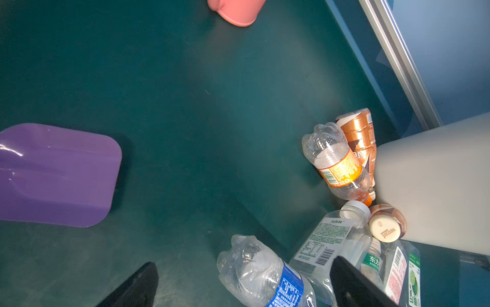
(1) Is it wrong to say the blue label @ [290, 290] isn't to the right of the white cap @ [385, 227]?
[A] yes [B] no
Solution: [B]
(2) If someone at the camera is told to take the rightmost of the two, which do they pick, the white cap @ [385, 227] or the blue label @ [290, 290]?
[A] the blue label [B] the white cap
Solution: [B]
